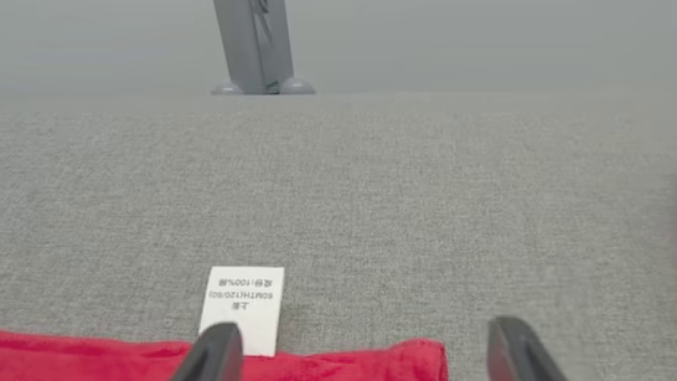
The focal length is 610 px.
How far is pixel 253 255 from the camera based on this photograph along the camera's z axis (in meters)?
0.253

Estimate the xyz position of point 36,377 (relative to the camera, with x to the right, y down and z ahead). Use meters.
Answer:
(-0.101, 0.063, 0.204)

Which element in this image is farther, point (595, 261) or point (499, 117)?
point (499, 117)

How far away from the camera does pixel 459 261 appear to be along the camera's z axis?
0.799 feet

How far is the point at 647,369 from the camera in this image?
0.198 metres

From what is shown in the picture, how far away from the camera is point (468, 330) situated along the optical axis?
213 millimetres

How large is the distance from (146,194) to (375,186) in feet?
0.358

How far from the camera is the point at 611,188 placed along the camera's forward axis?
11.00 inches

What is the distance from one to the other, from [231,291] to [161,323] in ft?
0.127

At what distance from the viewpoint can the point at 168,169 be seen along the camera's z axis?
1.029ft

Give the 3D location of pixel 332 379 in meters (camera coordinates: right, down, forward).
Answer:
(-0.002, 0.061, 0.195)

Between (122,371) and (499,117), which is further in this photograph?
(499,117)

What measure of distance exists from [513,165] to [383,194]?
2.69 inches

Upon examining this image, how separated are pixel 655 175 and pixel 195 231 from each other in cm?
21.4

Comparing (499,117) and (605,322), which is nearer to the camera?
(605,322)

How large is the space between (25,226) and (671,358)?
27.0cm

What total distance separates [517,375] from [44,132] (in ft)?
1.133

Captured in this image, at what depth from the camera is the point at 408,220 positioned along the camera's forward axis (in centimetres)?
26.8

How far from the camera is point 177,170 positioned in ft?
1.027

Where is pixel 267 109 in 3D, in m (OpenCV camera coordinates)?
(-0.042, -0.047, 0.367)

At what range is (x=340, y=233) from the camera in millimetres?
261
